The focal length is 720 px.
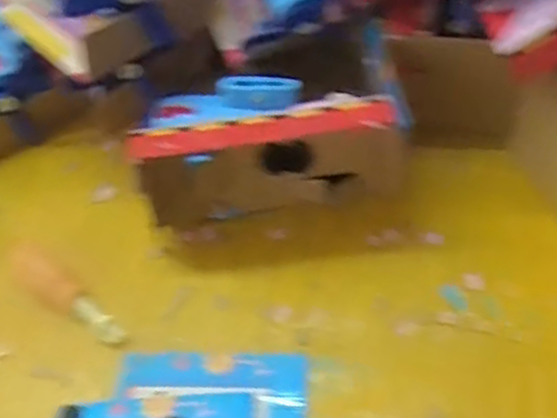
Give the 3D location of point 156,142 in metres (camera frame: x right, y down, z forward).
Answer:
(-0.070, -0.038, 0.414)

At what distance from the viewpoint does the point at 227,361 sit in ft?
1.387

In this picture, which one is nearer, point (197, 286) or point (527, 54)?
point (527, 54)

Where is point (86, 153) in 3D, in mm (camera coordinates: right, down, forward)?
(-144, -42, 543)

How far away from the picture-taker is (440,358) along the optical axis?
41.1 cm

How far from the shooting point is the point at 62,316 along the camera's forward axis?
44.3 cm

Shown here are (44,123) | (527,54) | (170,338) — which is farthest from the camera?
(44,123)

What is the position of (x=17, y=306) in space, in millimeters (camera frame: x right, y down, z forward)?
(-160, 60, 445)

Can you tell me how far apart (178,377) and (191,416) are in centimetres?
3.0

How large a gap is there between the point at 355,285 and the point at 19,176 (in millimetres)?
264

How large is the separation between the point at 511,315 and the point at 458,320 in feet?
0.103

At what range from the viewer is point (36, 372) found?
434mm

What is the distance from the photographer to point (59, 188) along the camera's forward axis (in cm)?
52.3

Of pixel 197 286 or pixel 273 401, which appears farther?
pixel 197 286

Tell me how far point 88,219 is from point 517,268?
0.929 feet

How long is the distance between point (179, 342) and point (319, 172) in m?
0.137

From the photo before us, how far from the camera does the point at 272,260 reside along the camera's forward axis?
1.526ft

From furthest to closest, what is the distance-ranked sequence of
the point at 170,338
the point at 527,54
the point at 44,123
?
1. the point at 44,123
2. the point at 170,338
3. the point at 527,54

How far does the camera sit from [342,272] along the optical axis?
0.457 metres

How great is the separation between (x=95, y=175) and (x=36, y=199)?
0.145ft

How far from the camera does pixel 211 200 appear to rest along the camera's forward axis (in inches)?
18.30

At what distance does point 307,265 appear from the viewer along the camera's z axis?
0.462 meters

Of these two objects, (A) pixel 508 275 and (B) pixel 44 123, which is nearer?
(A) pixel 508 275
